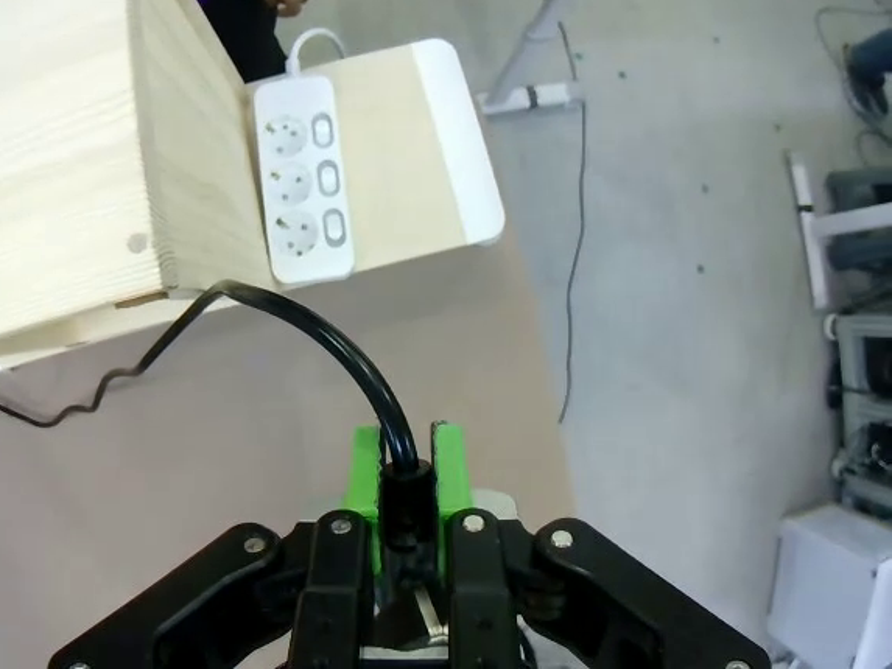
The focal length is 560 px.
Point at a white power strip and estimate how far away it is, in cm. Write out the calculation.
Location: (302, 171)
Opposite edges: (261, 184), (343, 174)
Size in pixels = sqrt((343 - 261)^2 + (184 - 174)^2) = 83 px
True size: about 6.8 cm
Distance = focal length * true size / size in pixels = 560 * 6.8 / 83 = 45.9 cm
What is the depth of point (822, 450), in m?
1.507
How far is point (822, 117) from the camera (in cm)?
151.2
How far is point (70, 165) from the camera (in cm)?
19.8
